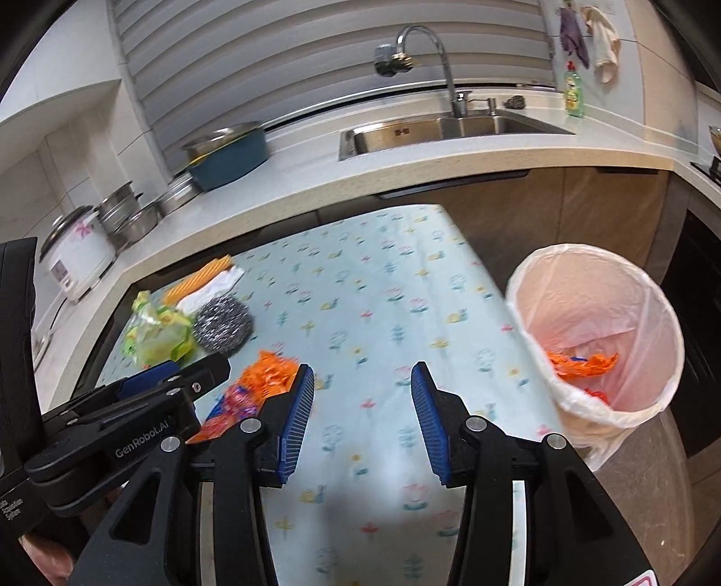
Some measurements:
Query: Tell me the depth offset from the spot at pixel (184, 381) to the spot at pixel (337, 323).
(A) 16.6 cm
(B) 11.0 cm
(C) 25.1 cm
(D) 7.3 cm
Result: A
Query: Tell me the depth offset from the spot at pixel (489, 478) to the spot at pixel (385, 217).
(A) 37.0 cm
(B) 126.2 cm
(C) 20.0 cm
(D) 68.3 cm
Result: A
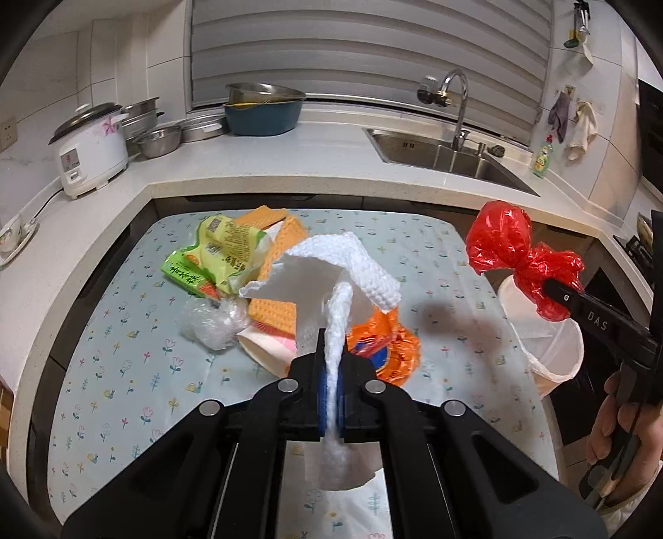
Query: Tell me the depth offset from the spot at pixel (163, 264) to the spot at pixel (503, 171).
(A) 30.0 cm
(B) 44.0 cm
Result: B
